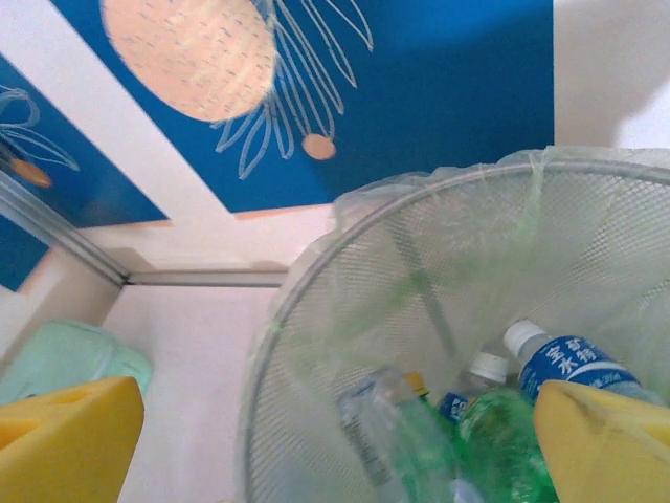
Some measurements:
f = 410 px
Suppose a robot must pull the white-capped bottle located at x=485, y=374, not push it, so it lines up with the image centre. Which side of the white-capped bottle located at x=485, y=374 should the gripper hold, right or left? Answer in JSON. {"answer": "left"}
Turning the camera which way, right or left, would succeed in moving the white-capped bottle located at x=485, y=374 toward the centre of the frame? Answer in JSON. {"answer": "right"}
